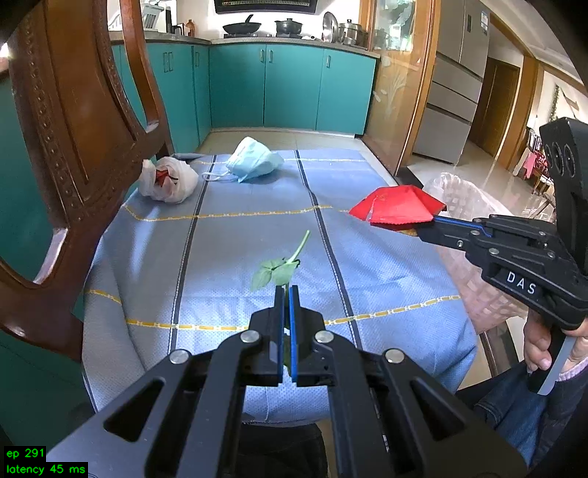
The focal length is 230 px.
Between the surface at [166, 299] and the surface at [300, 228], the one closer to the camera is the surface at [166, 299].
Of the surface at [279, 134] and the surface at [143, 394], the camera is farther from the surface at [279, 134].
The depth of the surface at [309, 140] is 1.6m.
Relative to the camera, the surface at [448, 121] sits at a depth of 1.4m.
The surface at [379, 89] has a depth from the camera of 1.4m.
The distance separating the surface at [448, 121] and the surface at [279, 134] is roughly 1.5m.
